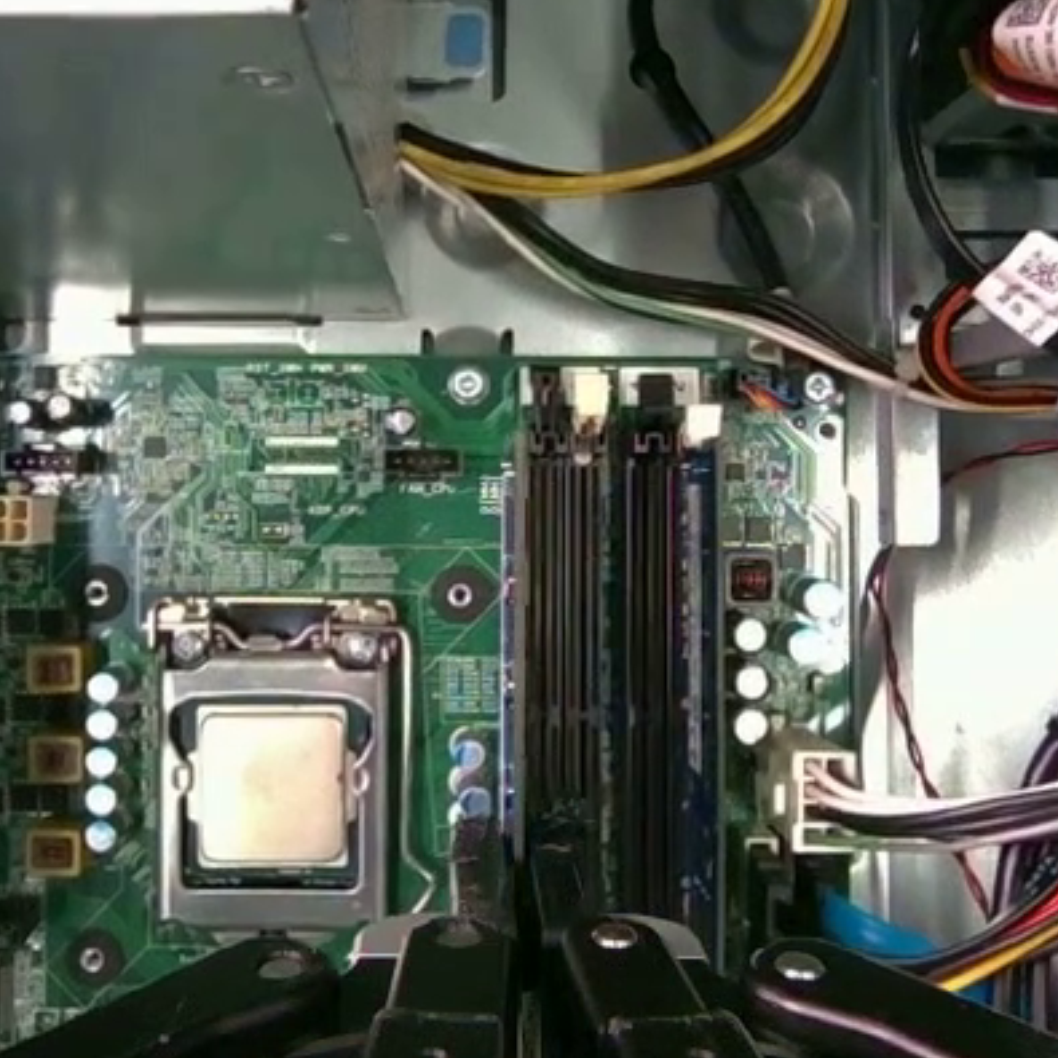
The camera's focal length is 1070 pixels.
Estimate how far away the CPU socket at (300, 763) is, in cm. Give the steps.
Physical span ≈ 4.6 cm
Edge pixels: (162, 763), (389, 763)
Span in pixels = 389 − 162 = 227 px
Distance from the camera = focal length × physical span / span in pixels = 1070 × 4.6 / 227 = 21.7 cm
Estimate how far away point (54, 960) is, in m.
0.218
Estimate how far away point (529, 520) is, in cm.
21.7
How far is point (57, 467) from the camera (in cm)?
22.0
